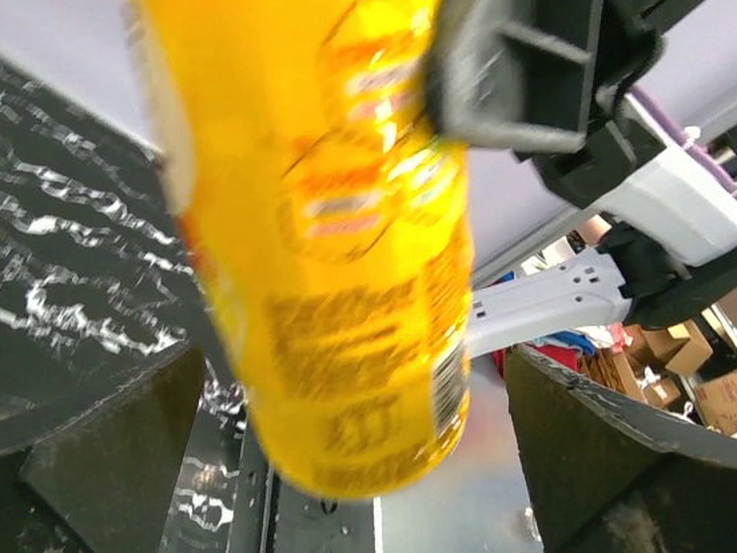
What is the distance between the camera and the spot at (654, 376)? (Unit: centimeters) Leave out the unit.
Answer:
342.8
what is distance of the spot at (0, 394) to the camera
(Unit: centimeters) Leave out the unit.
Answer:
35.8
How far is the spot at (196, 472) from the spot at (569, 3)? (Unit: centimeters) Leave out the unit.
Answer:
42.4
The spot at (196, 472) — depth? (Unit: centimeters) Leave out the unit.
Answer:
42.9
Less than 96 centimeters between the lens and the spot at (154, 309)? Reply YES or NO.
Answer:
YES
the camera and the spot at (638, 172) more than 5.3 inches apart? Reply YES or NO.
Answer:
YES
